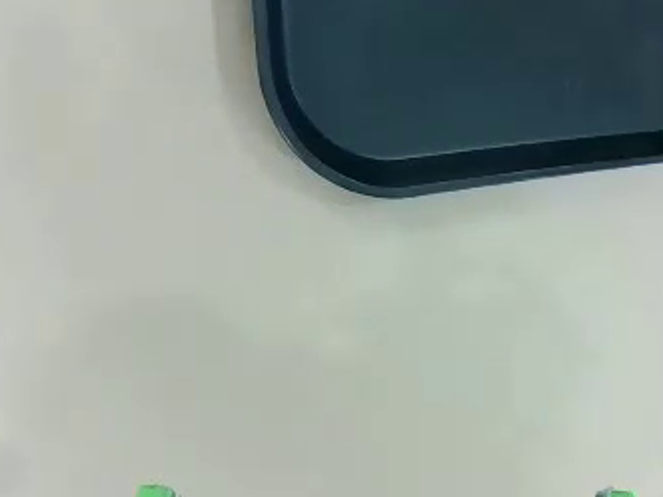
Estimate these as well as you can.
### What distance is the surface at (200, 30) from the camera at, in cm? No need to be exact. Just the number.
27

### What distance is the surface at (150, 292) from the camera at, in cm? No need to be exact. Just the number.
29

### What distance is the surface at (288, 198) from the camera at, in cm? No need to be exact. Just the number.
30

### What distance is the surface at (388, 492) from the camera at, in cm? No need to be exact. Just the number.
35

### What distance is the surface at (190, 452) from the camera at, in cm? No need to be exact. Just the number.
31

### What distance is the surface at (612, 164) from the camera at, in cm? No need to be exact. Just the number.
33

